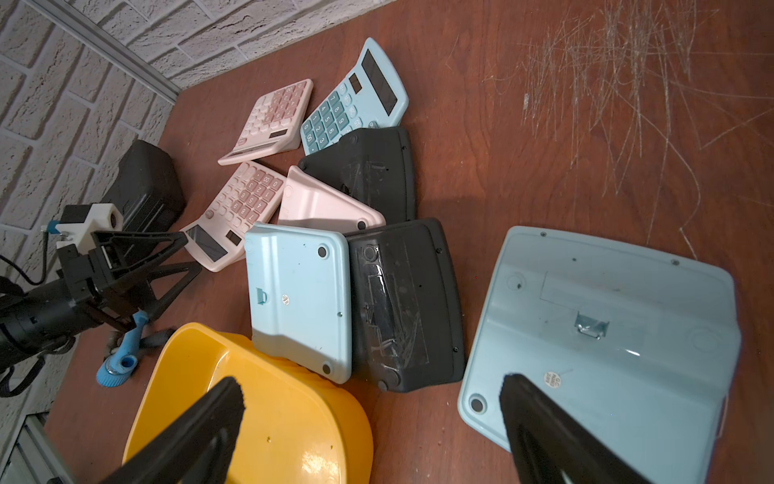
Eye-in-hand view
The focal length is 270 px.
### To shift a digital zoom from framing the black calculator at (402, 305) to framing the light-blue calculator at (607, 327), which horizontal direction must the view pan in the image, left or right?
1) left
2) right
2)

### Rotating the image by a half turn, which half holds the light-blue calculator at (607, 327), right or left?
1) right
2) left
2)

